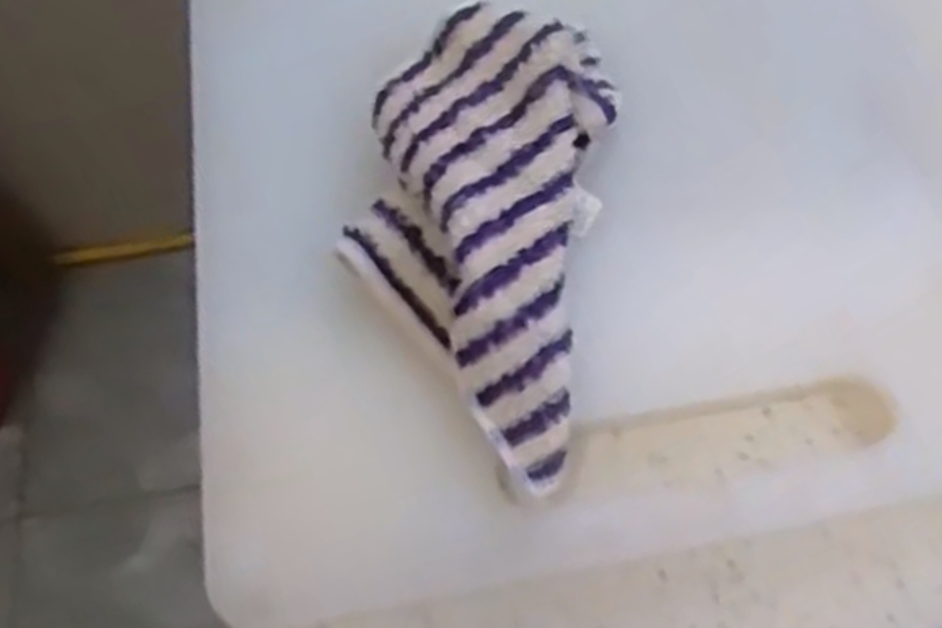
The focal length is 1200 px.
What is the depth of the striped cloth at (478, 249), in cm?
46.1
